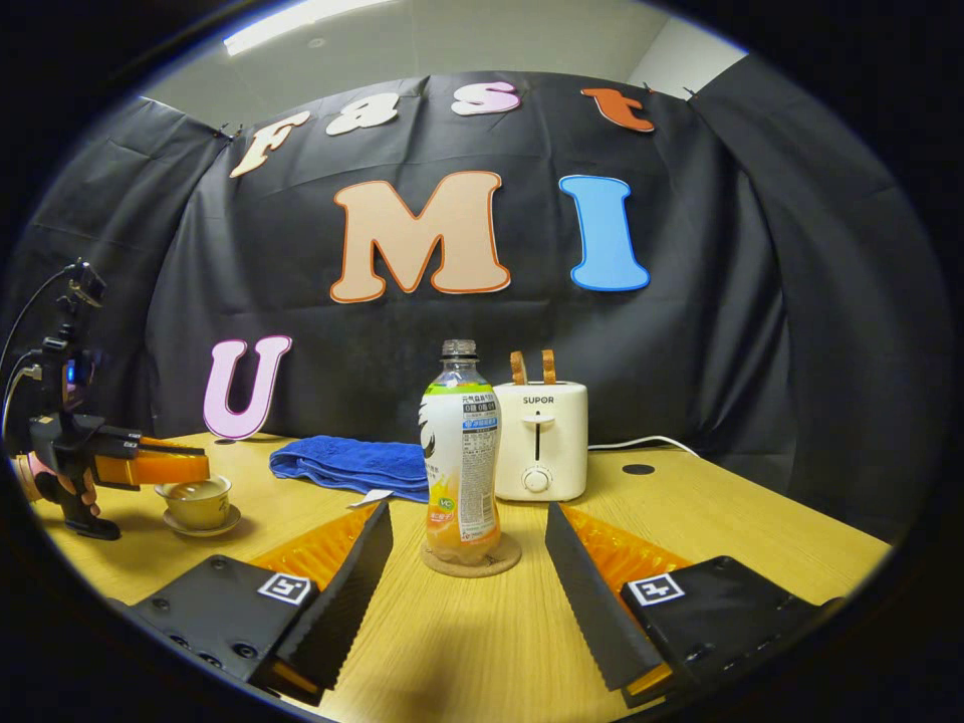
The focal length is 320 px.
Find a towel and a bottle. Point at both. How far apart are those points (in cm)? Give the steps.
Towel: pixel (357, 465), depth ~ 48.3 cm
Bottle: pixel (460, 403), depth ~ 22.8 cm
Gap across the image ~ 23.9 cm
Depth gap = 48.3 - 22.8 = 25.5 cm
Distance = sqrt(gap across the image**2 + depth gap**2) = sqrt(23.9**2 + 25.5**2) = 34.9 cm
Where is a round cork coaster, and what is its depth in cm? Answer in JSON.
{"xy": [504, 555], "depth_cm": 25.7}
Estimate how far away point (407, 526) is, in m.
0.333
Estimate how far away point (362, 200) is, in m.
0.610
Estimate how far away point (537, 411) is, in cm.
39.4
